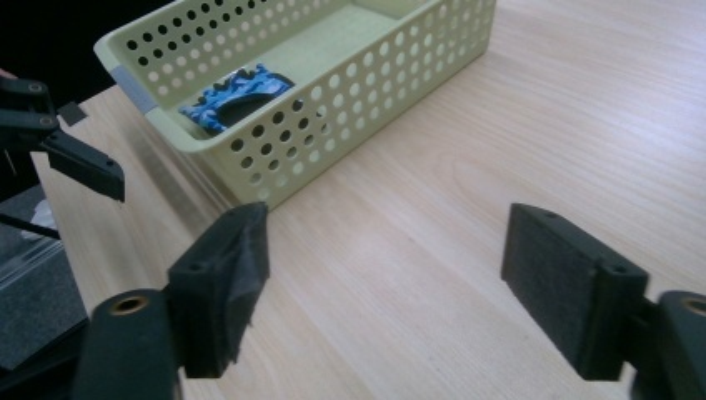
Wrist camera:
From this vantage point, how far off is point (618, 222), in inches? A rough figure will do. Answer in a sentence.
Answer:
The z-distance from the camera to point (618, 222) is 9 in.
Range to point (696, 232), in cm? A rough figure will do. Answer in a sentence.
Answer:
The z-distance from the camera to point (696, 232) is 21 cm.
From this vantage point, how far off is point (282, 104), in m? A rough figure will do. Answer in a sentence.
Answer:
Along the camera's viewing axis, point (282, 104) is 0.21 m out.
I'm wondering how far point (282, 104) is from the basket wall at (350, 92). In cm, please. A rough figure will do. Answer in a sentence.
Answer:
The vector from the basket wall at (350, 92) to point (282, 104) has a length of 6 cm.
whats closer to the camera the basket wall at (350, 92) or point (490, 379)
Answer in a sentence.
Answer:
Between the basket wall at (350, 92) and point (490, 379), the one more in the foreground is point (490, 379).
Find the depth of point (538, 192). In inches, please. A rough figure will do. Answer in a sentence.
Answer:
In this image, the depth of point (538, 192) is roughly 9 in.
